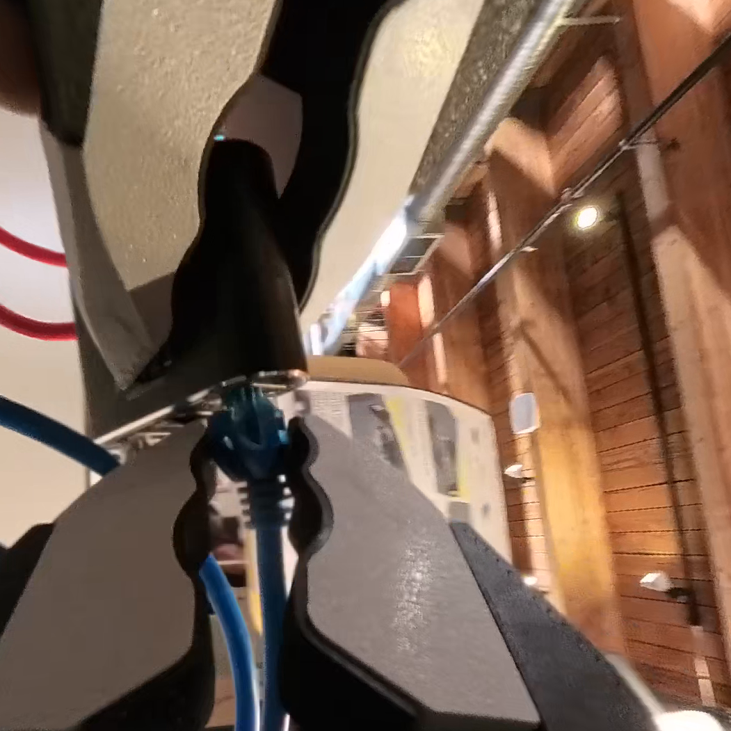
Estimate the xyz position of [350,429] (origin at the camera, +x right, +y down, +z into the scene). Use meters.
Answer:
(-0.025, 0.084, 0.674)

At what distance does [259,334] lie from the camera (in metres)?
0.113

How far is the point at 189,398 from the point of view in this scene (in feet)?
0.376

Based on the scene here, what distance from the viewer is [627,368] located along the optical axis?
3.732m

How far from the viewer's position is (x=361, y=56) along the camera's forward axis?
113 millimetres

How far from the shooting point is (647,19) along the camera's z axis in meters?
3.263

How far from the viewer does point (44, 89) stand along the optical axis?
84mm

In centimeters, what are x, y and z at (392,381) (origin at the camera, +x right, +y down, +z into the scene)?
(2.6, 3.1, 73.9)

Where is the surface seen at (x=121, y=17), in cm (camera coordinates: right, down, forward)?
(-3.6, -4.8, 8.4)

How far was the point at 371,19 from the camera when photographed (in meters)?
0.111

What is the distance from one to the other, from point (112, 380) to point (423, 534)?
3.28 inches

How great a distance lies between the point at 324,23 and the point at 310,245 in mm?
39

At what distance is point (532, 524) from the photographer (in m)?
4.552

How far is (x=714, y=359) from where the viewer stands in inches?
108.62
